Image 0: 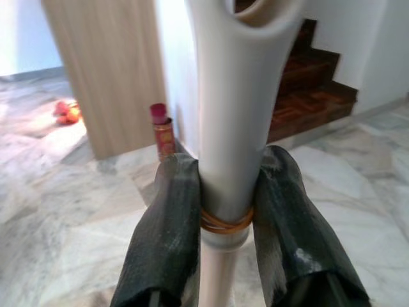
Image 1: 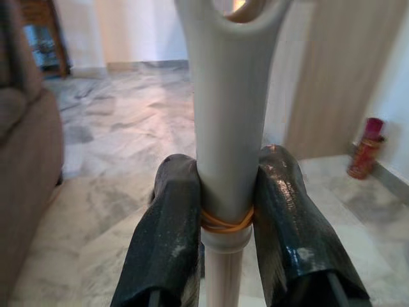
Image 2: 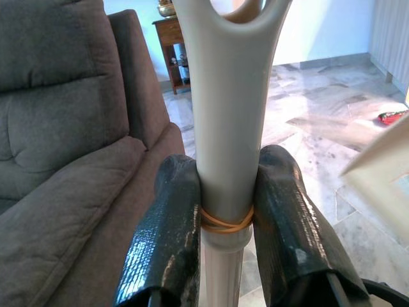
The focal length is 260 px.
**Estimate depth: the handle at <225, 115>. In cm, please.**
roughly 6.8 cm

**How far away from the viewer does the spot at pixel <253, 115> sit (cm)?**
roughly 7.0 cm

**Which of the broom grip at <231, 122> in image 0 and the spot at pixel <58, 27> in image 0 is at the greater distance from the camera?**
the spot at pixel <58, 27> in image 0

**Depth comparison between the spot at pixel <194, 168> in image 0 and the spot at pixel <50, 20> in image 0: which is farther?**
the spot at pixel <50, 20> in image 0

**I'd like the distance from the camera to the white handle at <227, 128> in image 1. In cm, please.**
roughly 6.9 cm

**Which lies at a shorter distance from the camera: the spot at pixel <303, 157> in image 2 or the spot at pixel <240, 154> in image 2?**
the spot at pixel <240, 154> in image 2

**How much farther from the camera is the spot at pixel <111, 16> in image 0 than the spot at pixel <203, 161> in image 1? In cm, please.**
98.8 cm

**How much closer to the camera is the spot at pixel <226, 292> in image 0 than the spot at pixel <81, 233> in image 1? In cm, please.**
86.7 cm

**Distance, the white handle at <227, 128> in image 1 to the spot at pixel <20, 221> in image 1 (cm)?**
roughly 94.7 cm

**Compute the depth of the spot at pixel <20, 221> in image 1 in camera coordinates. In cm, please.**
roughly 79.2 cm

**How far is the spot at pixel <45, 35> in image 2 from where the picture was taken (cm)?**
roughly 62.0 cm

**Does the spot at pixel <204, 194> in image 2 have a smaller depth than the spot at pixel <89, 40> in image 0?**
yes

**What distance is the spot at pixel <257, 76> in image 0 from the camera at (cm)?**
roughly 6.2 cm

